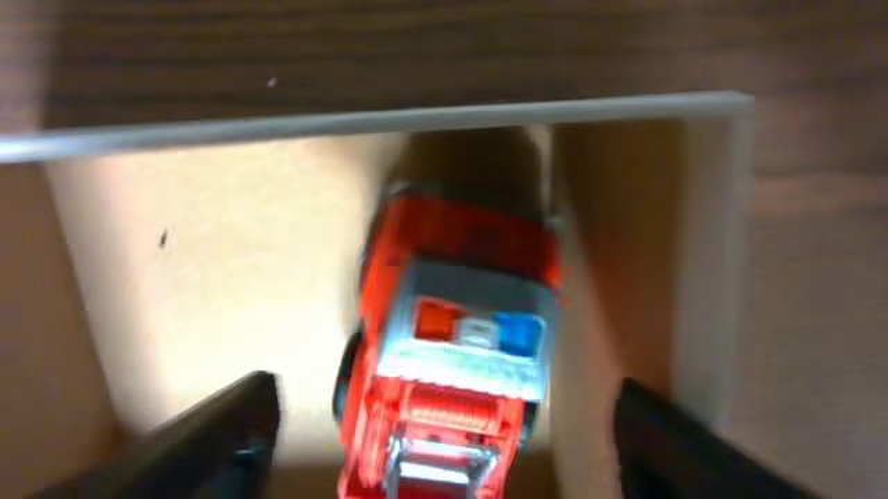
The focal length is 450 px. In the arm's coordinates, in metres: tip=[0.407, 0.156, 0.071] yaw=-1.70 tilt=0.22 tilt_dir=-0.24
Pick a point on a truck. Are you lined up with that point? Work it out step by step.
Truck: at (465, 326)
Spot straight below the gripper: (438, 390)
Error right in the image ~ 0.006 m
Error up in the image ~ 0.015 m
Image right, in the arm's axes = (cos(yaw), sin(yaw)) = (cos(-1.70), sin(-1.70)) = (-0.129, -0.992)
Image up, in the arm's axes = (-sin(yaw), cos(yaw)) = (0.992, -0.129)
Move = error right * image right + error up * image up = 0.006 * (-0.129, -0.992) + 0.015 * (0.992, -0.129) = (0.014, -0.008) m
Target = tip + move = (0.407, 0.156) + (0.014, -0.008) = (0.421, 0.148) m
Distance to move = sqrt(0.014**2 + (-0.008)**2) = 0.016 m
Lined up (within 0.02 m)? 0.016 < 0.02, so yes
